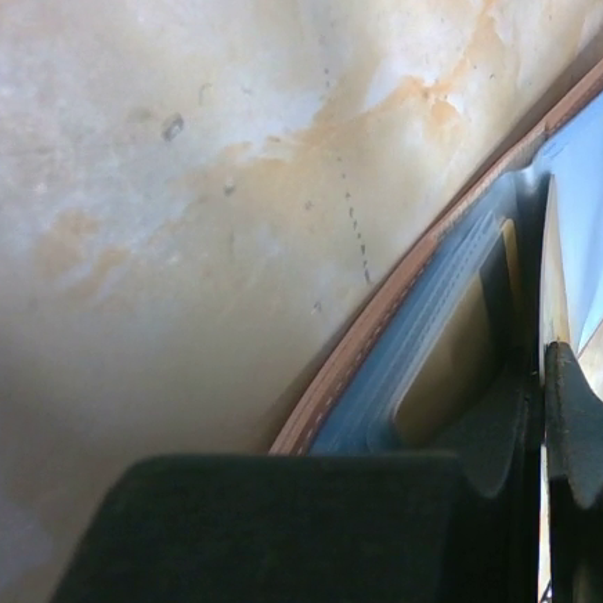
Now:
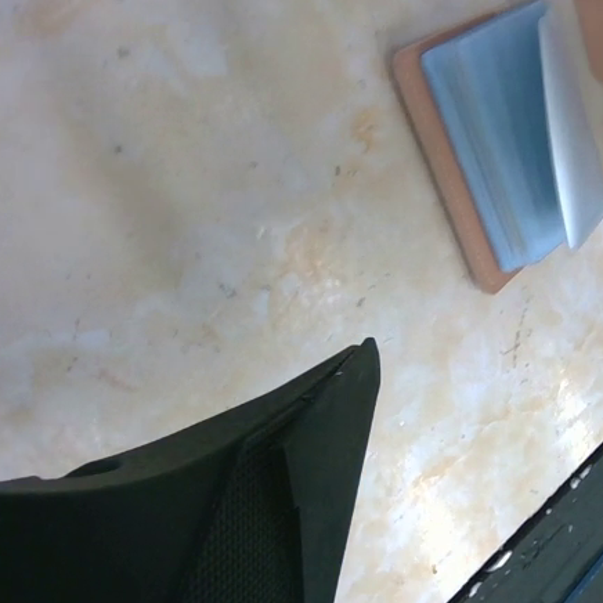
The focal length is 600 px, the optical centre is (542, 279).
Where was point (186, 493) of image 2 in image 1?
on the gripper
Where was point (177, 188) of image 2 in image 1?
out of view
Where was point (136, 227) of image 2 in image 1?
out of view
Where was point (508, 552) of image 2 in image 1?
out of view
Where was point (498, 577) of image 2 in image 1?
out of view
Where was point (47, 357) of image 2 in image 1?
out of view
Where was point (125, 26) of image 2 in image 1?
out of view
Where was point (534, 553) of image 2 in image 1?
out of view
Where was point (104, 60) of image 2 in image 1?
out of view
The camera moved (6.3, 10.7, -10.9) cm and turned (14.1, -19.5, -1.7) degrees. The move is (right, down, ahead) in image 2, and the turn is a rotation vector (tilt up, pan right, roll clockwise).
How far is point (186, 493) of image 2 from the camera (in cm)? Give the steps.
Match in image 1: it moves with the camera, so can't triangulate
Depth: about 6.9 cm
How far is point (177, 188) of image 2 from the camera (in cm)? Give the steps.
Match in image 1: out of view, so can't triangulate
Depth: about 17.4 cm
